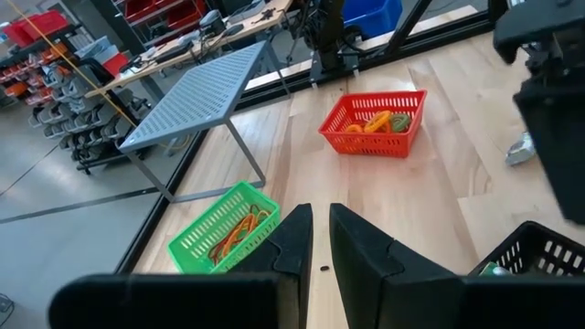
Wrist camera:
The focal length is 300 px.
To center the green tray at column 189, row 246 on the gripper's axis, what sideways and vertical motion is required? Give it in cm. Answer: Left: 17.3 centimetres, down: 21.4 centimetres
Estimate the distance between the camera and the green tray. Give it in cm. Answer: Roughly 45.4 centimetres
